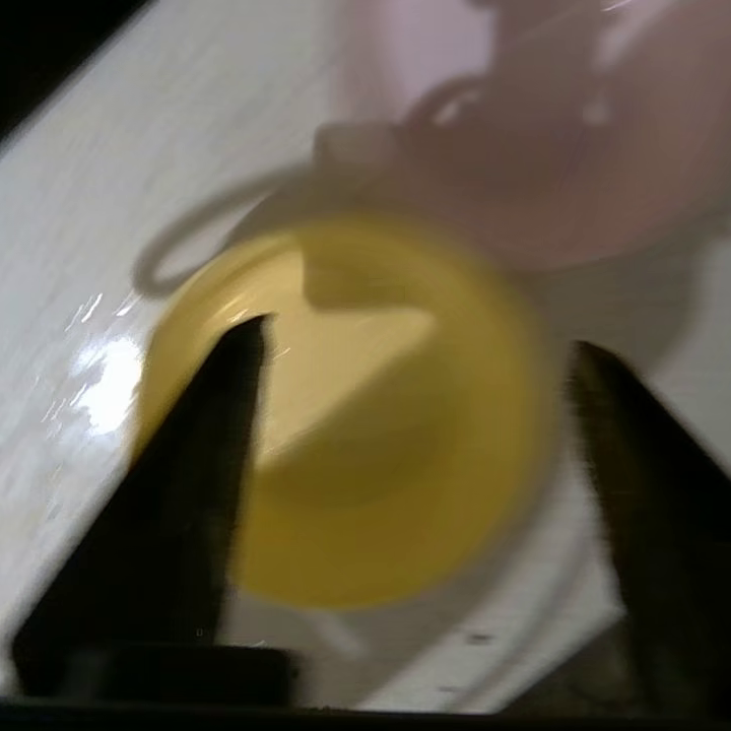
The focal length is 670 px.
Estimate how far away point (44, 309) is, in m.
0.21
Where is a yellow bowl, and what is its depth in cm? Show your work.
Pixel: (407, 384)
Edge pixels: (239, 245), (463, 562)
Size in pixels = √((463 - 239)² + (562 - 245)²) = 388 px
Real size ≈ 12.2 cm
Distance from the camera = focal length × real size / size in pixels = 670 × 12.2 / 388 = 21.1 cm
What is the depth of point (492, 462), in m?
0.21
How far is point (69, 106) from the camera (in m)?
0.20
